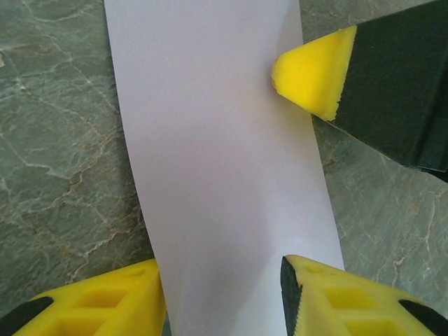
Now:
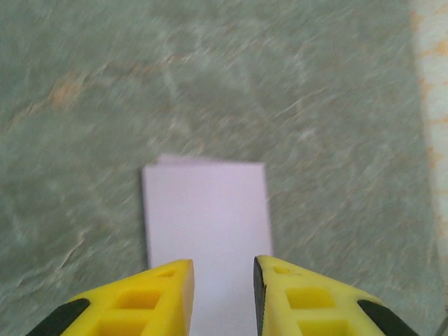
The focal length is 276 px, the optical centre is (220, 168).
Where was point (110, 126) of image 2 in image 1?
out of view
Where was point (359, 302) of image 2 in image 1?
on the gripper
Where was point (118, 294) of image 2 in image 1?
on the gripper
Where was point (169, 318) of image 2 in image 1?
on the gripper
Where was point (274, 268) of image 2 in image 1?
on the gripper
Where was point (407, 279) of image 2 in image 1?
out of view
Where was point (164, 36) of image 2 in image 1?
out of view
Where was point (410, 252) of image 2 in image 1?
out of view
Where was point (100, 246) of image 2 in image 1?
[40, 79]
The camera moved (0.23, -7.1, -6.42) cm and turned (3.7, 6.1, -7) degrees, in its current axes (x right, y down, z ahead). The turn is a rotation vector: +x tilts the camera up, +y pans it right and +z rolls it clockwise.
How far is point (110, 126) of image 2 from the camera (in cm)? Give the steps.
In image 1: out of view, so can't triangulate
Depth: about 15.2 cm
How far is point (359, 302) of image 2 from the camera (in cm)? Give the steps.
In image 1: it moves with the camera, so can't triangulate
Depth: about 6.1 cm
